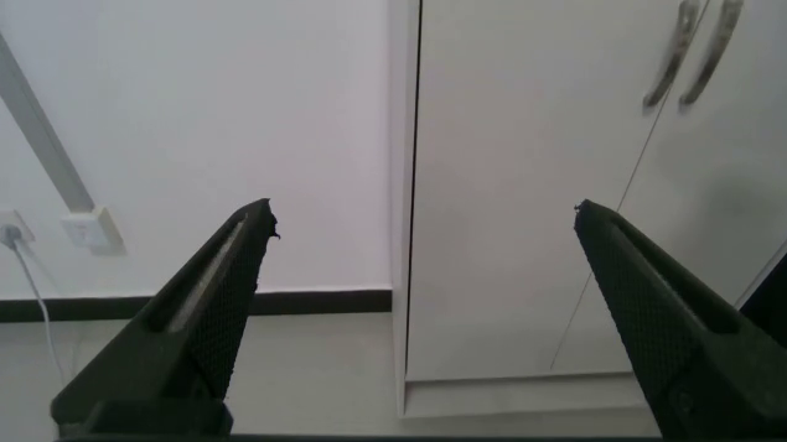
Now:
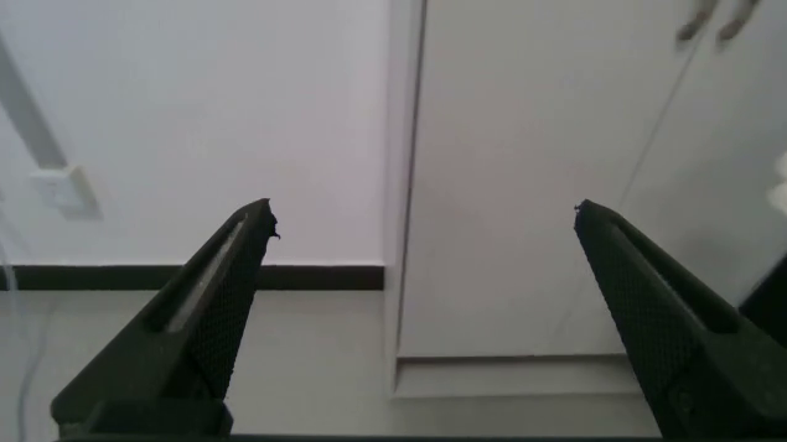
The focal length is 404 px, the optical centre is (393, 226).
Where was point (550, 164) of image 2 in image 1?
[542, 209]
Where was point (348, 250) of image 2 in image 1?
[358, 276]
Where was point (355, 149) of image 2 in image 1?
[361, 184]
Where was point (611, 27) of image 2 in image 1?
[589, 94]
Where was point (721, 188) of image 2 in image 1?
[702, 223]
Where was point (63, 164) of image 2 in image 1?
[91, 206]
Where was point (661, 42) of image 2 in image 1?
[635, 104]
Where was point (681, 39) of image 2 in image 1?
[653, 100]
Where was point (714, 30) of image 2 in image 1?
[682, 92]
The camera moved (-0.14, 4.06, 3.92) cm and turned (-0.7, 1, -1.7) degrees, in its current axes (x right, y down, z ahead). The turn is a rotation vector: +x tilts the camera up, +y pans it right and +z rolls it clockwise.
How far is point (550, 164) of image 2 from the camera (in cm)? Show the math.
In image 1: (542, 209)
Lens distortion: small
Without the rotation = (542, 209) rotated by (0.7, -1, 1.7) degrees = (535, 208)
Parallax in y = 208 - 164 = 44 px
Pixels from centre = 208 - 226 = -18 px
Depth = (focal length * move down - pixels from centre * move ahead) / parallax = (404 * 4.06 - (-18) * 3.92) / 44 = (1640.24 - (-70.56)) / 44 = 1710.8 / 44 = 38.9 cm
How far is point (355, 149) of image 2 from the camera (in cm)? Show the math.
In image 1: (361, 184)
Lens distortion: small
Without the rotation = (361, 184) rotated by (0.7, -1, 1.7) degrees = (355, 178)
Parallax in y = 178 - 149 = 29 px
Pixels from centre = 178 - 226 = -48 px
Depth = (focal length * move down - pixels from centre * move ahead) / parallax = (404 * 4.06 - (-48) * 3.92) / 29 = (1640.24 - (-188.16)) / 29 = 1828.4 / 29 = 63.0 cm
